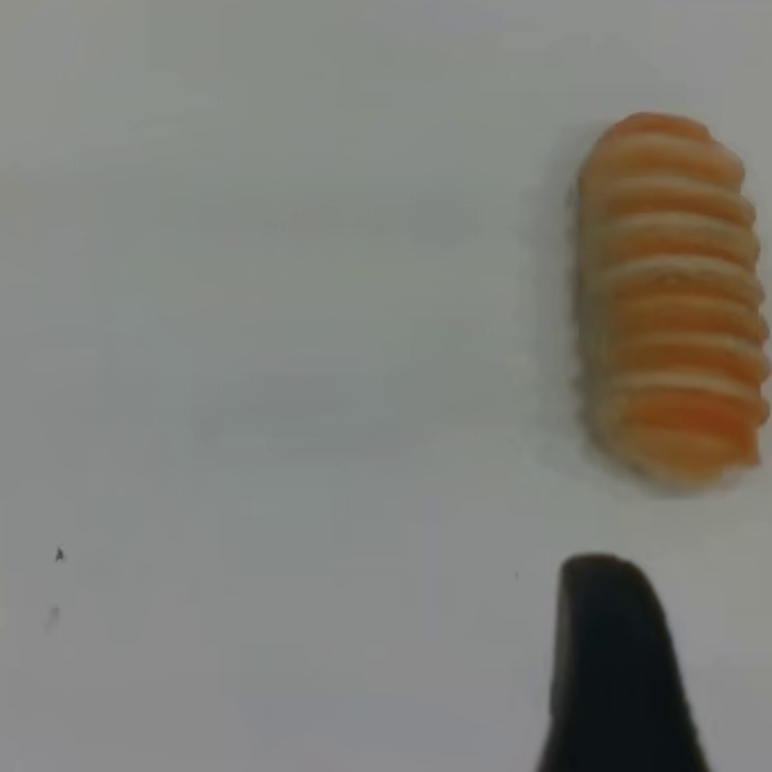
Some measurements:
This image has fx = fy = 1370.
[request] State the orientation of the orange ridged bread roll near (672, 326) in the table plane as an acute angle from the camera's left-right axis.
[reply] roughly 88°
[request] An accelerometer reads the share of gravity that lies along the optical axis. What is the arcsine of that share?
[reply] roughly 64°
